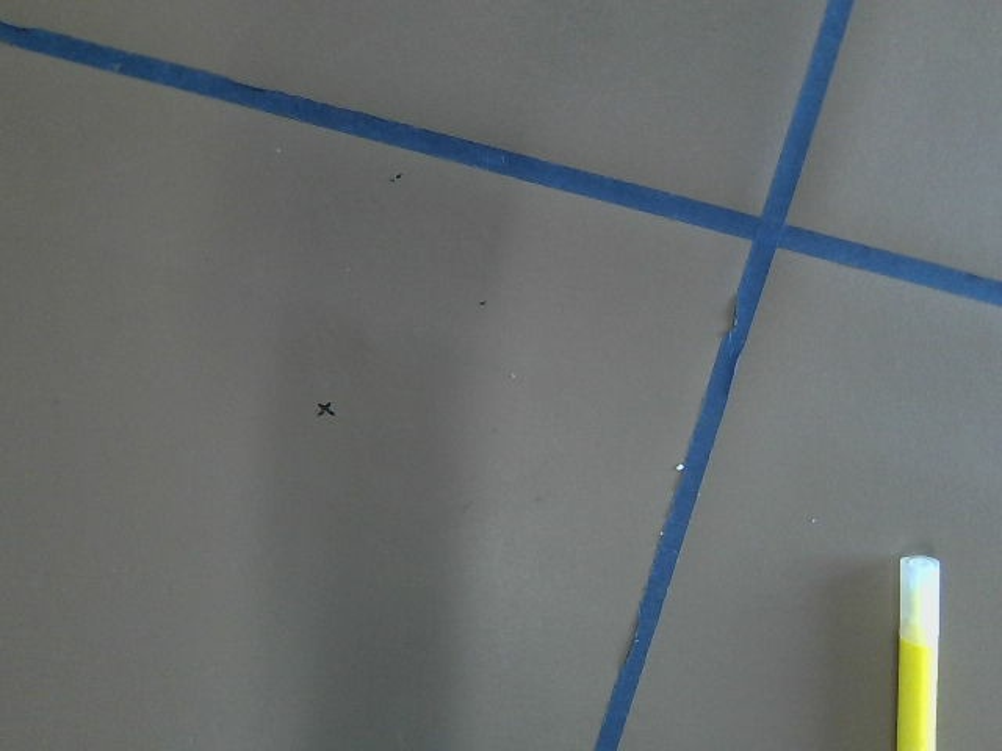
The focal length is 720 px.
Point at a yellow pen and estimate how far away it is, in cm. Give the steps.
Pixel: (919, 570)
Edge pixels: (899, 652), (936, 653)
Apparent size = sqrt((936 - 899)^2 + (653 - 652)^2) = 37 px
Physical size: about 1.6 cm
Distance from the camera = focal length * physical size / apparent size = 720 * 1.6 / 37 = 31.1 cm
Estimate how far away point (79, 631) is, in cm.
34.2
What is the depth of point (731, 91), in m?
0.30
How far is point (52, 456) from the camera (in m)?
0.33
